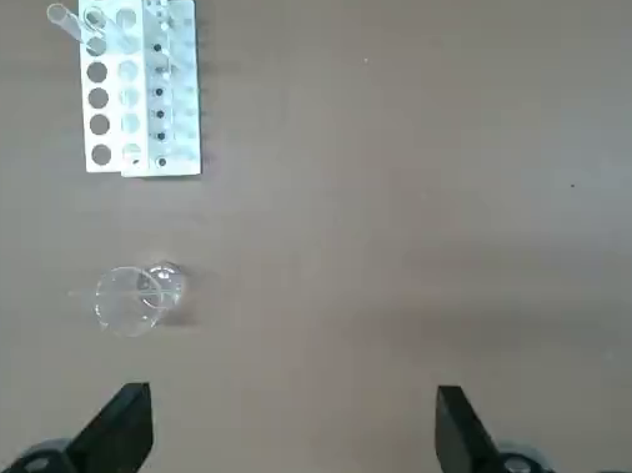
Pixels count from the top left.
Prompt: Give me the depth of pixel <104, 237>. Give it in m. Number only.
Response: 0.633

Prompt: What's the camera's distance to pixel <285, 453>, in m? Number only.
Response: 0.635

Prompt: How far away from the viewer does pixel <511, 393> sit, in m? Number only.
Response: 0.616

Prompt: What's the depth to pixel <389, 19>, in m? Number only.
Response: 0.599

